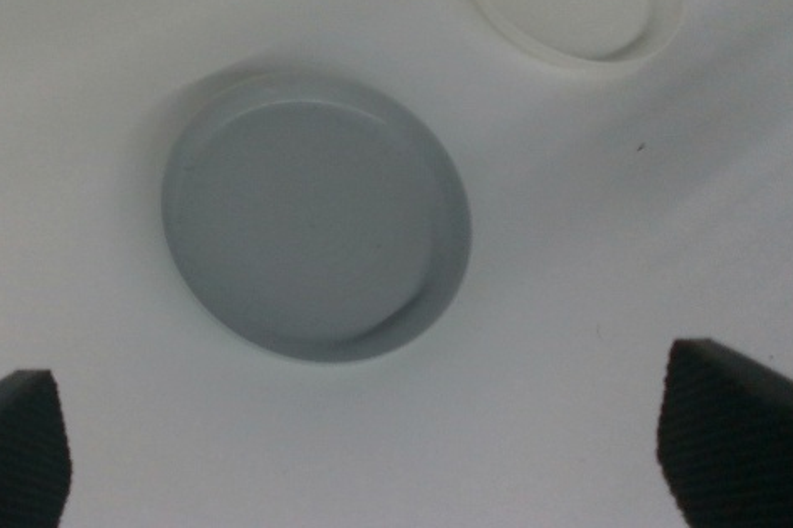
1. The grey bowl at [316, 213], left of the hand or right of it?
Left
